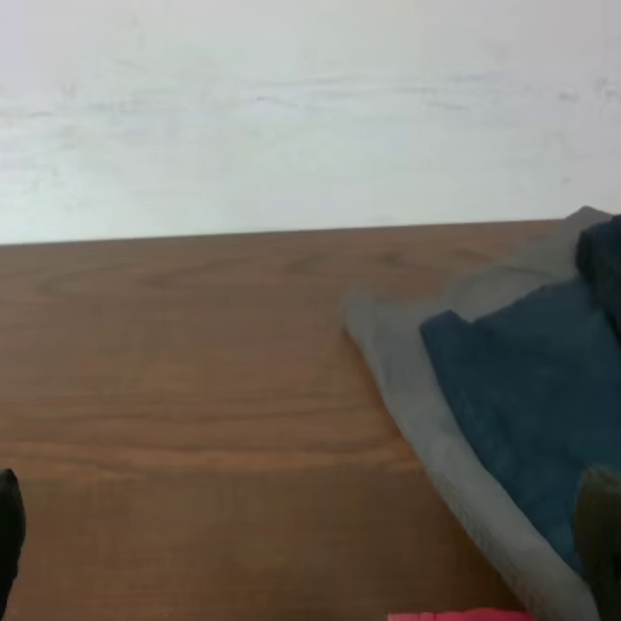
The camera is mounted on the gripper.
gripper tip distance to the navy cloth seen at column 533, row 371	282 mm
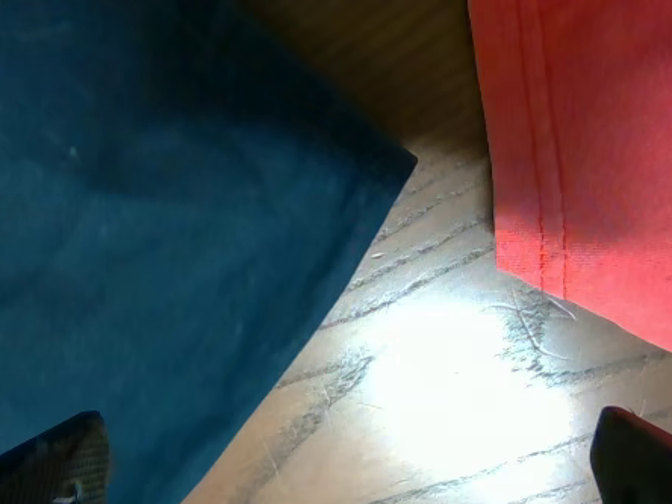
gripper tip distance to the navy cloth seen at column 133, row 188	119 mm
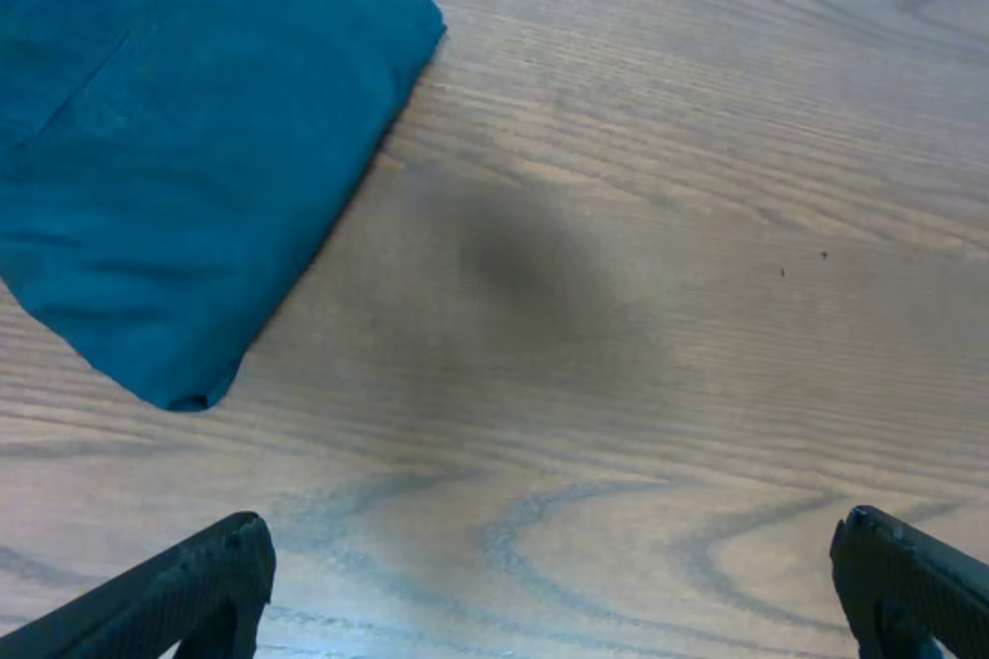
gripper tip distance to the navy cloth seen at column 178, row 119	349 mm
